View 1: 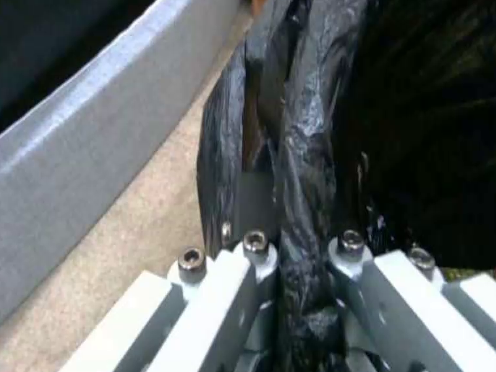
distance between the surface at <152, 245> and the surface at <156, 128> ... 0.169 m
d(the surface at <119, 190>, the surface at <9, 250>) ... 0.175 m
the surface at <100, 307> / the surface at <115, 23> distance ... 0.332 m
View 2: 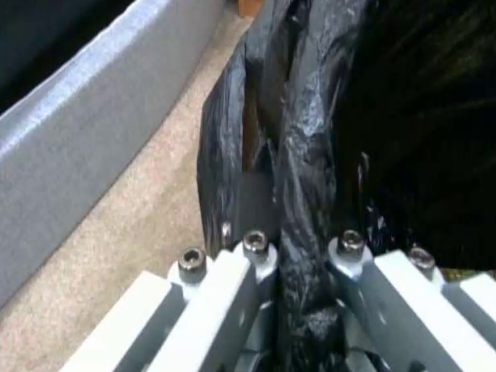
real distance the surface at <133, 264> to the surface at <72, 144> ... 0.167 m
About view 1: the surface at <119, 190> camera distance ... 0.576 m
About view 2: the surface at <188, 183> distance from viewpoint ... 0.581 m
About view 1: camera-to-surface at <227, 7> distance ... 0.734 m
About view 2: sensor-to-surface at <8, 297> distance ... 0.489 m
